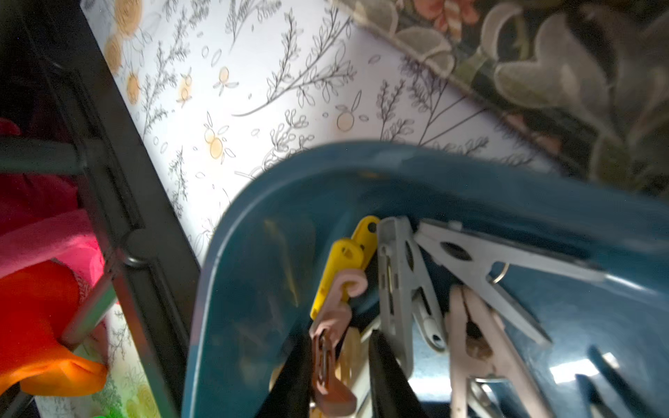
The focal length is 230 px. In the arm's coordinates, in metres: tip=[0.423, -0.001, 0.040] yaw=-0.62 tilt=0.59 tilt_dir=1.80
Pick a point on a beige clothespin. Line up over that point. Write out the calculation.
Beige clothespin: at (475, 363)
Spot straight below the gripper: (339, 344)
Gap right in the picture ~ 0.049 m
Gap up in the picture ~ 0.000 m
Picture right, in the arm's axes = (cos(yaw), sin(yaw)) = (cos(-0.62), sin(-0.62)) = (0.814, -0.581)
Picture up, in the arm's axes = (-sin(yaw), cos(yaw)) = (0.581, 0.814)
Move = gap right * picture right + gap up * picture up = 0.049 * (0.814, -0.581) + 0.000 * (0.581, 0.814) = (0.040, -0.028) m
New position = tip + move = (0.423, -0.001) + (0.040, -0.028) = (0.463, -0.029) m
Distance to move = sqrt(0.040**2 + (-0.028)**2) = 0.049 m
Lined up before the move (within 0.02 m)? 0.049 >= 0.02, so no
